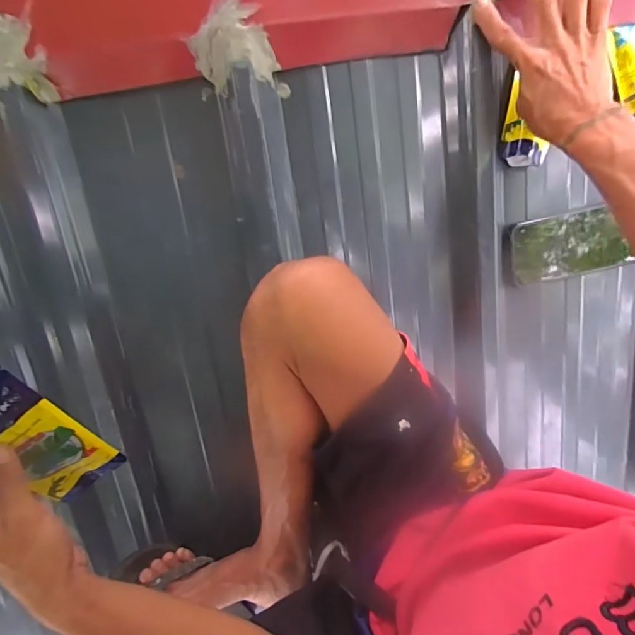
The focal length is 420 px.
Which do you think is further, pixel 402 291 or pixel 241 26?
pixel 402 291

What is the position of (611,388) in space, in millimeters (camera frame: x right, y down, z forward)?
(416, 105, 603)

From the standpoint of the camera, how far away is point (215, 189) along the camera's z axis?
0.493 meters

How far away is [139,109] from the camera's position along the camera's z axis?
477 mm

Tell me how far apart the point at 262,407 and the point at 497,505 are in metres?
0.246

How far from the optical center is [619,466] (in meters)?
0.628

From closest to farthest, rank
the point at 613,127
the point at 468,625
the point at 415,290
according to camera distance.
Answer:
the point at 468,625
the point at 613,127
the point at 415,290

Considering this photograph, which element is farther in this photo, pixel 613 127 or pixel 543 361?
pixel 543 361

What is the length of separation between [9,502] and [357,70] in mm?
522

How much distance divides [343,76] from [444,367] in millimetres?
360

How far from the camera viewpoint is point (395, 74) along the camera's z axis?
1.628 ft

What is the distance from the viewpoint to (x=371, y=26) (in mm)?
480

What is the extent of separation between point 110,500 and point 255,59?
53.9cm

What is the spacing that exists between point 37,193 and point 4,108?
8.0 cm

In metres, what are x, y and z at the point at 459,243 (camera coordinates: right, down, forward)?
(0.171, -0.085, 0.531)

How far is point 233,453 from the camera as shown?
544mm

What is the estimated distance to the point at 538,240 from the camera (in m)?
0.551

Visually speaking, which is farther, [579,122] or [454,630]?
[579,122]

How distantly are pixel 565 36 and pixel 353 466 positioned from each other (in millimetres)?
470

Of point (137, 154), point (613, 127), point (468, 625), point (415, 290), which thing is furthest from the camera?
point (415, 290)

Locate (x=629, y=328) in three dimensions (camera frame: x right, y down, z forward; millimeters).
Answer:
(421, 19, 585)

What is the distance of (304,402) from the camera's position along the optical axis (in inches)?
16.51

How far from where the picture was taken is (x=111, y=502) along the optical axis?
513mm
